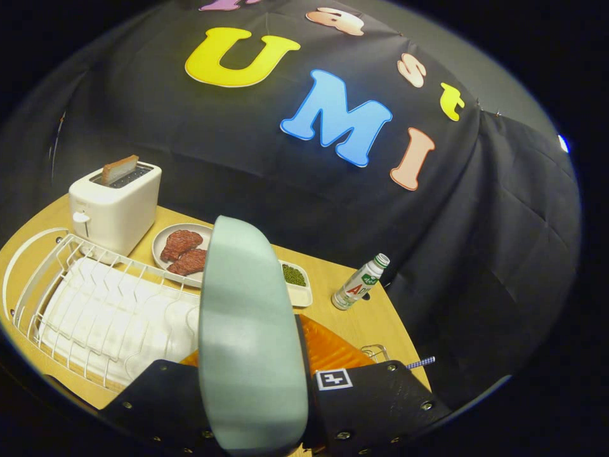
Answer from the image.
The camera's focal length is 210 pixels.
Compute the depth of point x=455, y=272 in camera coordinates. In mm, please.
734 millimeters

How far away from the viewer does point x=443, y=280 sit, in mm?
775 millimeters

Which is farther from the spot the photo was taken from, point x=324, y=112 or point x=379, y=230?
point x=379, y=230

